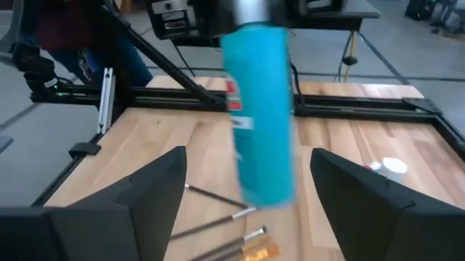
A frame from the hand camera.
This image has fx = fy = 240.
the teal bottle seen at column 259, row 109 forward distance from tips along the approach axis = 7.5 centimeters
gripper-frame up/down to the teal bottle seen at column 259, row 109 = up: 1.0 centimeters
sideways alignment to the teal bottle seen at column 259, row 109 = right: 1.0 centimeters
